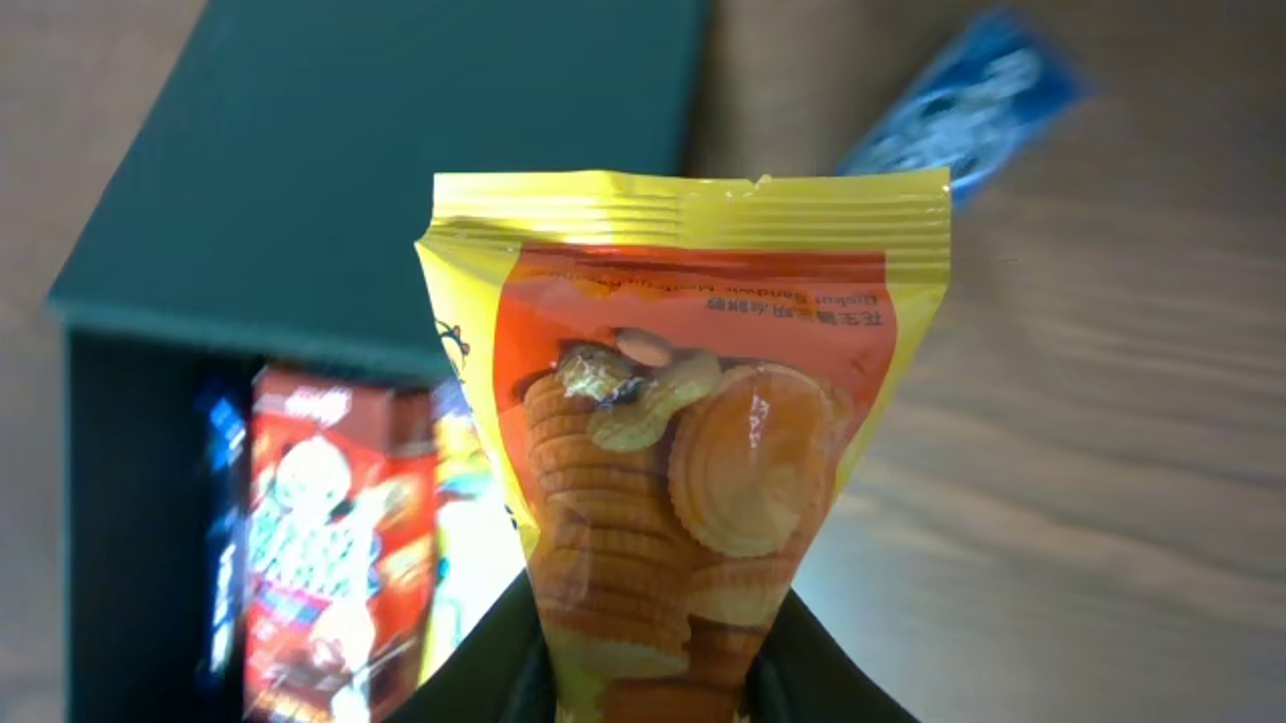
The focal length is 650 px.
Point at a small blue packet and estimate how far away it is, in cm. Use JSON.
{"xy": [997, 87], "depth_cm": 19.7}
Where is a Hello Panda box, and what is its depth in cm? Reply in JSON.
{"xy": [342, 480], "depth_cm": 23.5}
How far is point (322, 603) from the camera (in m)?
0.242
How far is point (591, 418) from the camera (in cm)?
7.0
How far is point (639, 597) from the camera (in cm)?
6.8
